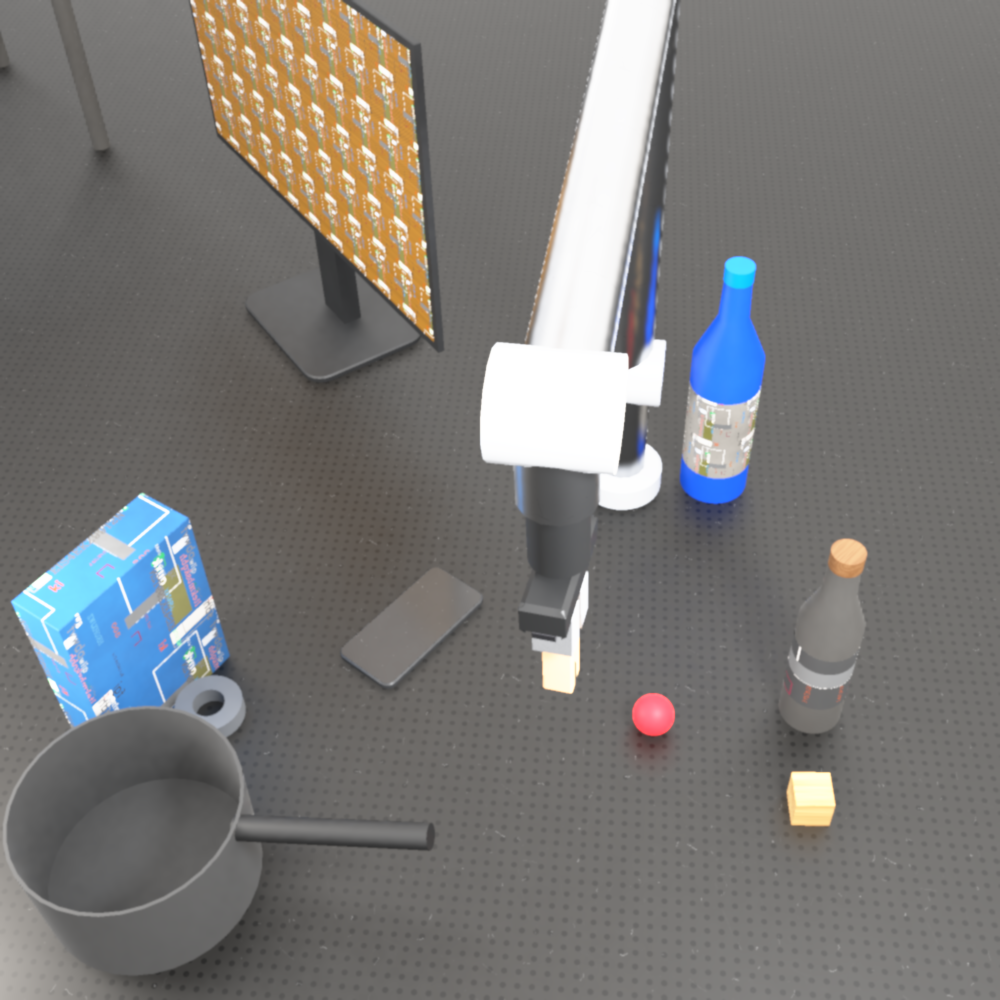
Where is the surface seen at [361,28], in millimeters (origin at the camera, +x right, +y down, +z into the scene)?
(-136, -463, 1244)

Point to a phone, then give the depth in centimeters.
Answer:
[411, 627], 132.5 centimeters

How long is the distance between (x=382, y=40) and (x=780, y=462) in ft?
2.155

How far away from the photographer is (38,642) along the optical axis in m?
1.129

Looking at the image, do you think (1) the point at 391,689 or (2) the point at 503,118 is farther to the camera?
(2) the point at 503,118

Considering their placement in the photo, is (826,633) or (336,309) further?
(336,309)

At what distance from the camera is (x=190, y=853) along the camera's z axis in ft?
3.786

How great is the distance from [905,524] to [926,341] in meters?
0.337

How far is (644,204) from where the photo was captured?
3.883ft

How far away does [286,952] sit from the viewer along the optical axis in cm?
109.0

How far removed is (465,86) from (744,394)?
1.054 m

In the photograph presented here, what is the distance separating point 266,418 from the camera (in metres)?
1.573

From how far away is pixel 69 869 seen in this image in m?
1.146

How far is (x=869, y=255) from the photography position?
5.828 feet

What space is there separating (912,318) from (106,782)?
1.154 meters

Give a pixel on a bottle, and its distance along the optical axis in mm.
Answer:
(825, 644), 1132 mm

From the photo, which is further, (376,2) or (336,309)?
(376,2)

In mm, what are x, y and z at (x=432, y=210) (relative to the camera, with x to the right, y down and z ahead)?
(-69, -297, 1299)

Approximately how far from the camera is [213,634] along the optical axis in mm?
1274
